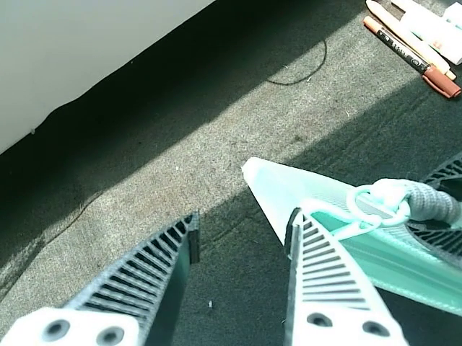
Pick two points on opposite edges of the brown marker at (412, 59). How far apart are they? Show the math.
Actual size ≈ 15.3 cm
Edges: (363, 19), (456, 96)
Size in the image = √((456 - 363)² + (96 - 19)²) = 121 px
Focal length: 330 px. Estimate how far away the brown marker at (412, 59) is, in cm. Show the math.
Distance = focal length · actual size / size in the image = 330 · 15.3 / 121 = 41.7 cm
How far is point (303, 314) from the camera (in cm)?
7.9
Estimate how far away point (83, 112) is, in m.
0.534
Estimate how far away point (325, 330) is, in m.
0.074
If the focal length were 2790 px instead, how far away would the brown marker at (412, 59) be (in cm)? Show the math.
Distance = focal length · actual size / size in the image = 2790 · 15.3 / 121 = 352.8 cm
